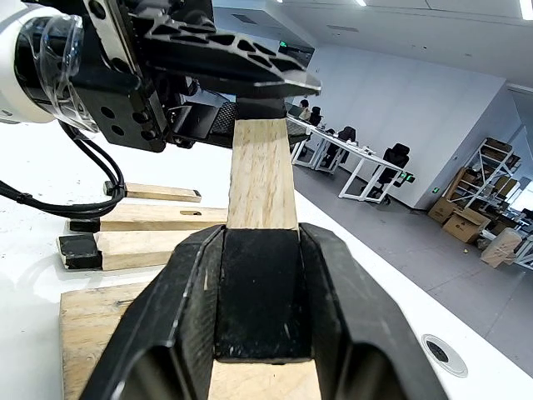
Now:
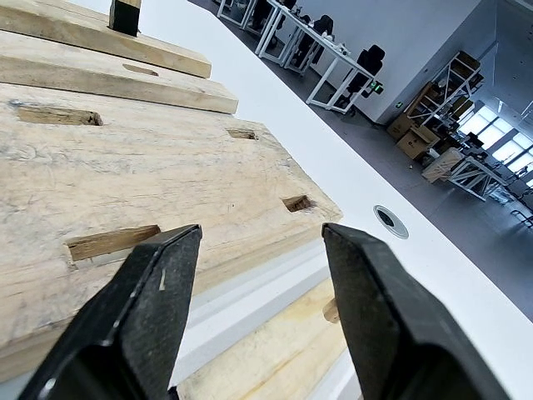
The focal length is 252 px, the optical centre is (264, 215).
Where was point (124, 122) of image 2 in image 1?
hidden
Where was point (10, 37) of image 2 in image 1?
[116, 236]
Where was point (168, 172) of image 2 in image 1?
hidden
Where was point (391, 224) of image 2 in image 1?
[445, 359]
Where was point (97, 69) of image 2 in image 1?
[171, 248]
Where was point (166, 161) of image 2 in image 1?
hidden
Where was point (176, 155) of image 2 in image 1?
hidden
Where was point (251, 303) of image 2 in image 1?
out of view
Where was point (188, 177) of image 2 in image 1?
hidden
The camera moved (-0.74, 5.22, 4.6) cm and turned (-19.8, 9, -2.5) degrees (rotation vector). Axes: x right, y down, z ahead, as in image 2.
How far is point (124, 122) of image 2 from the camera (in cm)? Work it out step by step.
Same point in image 1: hidden, so can't triangulate
Depth: about 16.2 cm
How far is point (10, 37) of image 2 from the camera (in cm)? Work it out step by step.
Same point in image 1: (116, 236)
Lens distortion: too large to triangulate
Depth: about 16.0 cm
